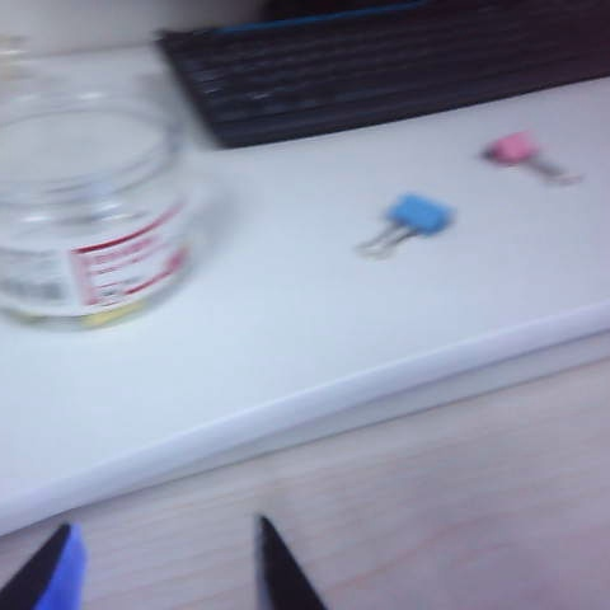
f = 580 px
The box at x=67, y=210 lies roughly 14.1 centimeters from the fingertips.
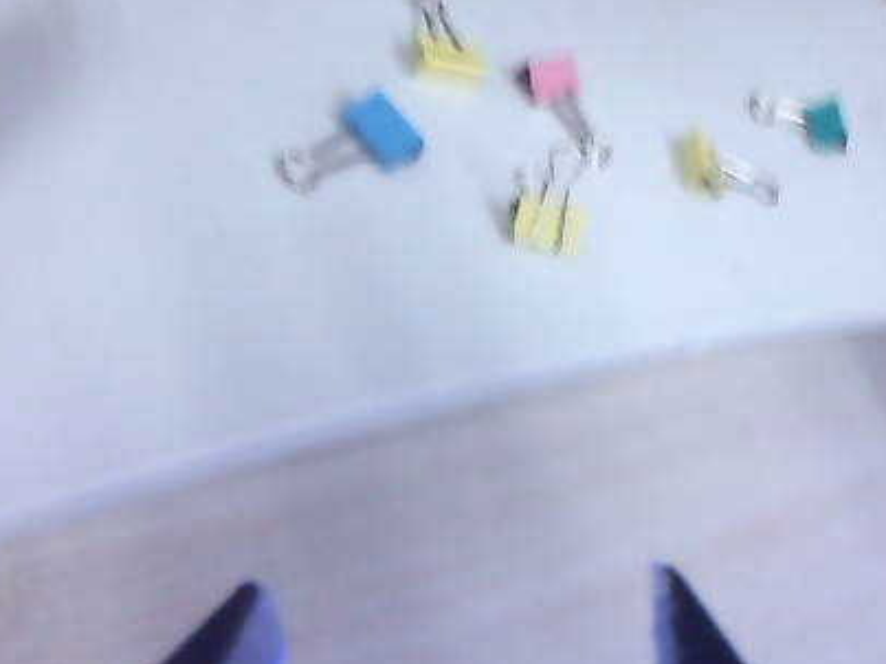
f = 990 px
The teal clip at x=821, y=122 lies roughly 40.0 centimeters from the fingertips.
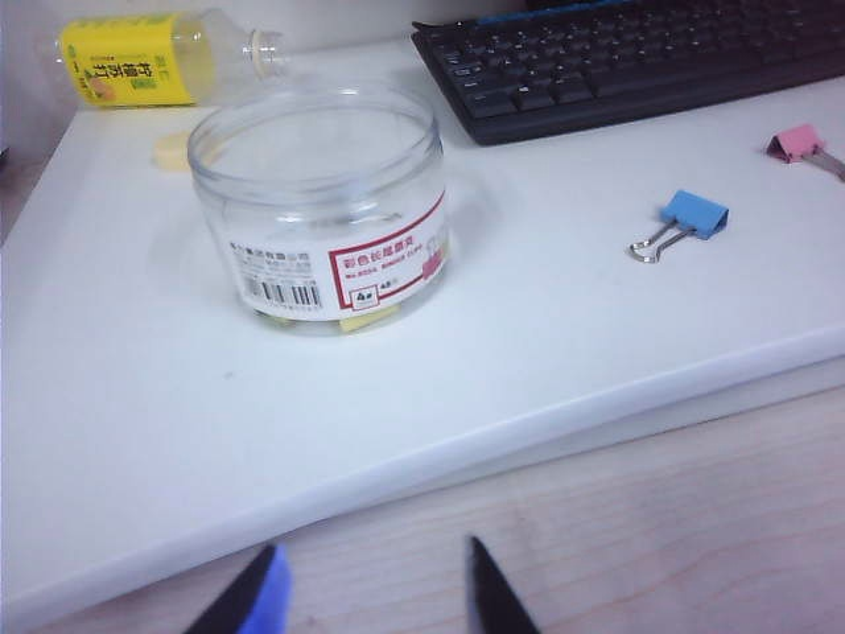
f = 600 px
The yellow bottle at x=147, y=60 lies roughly 42.8 centimeters from the fingertips.
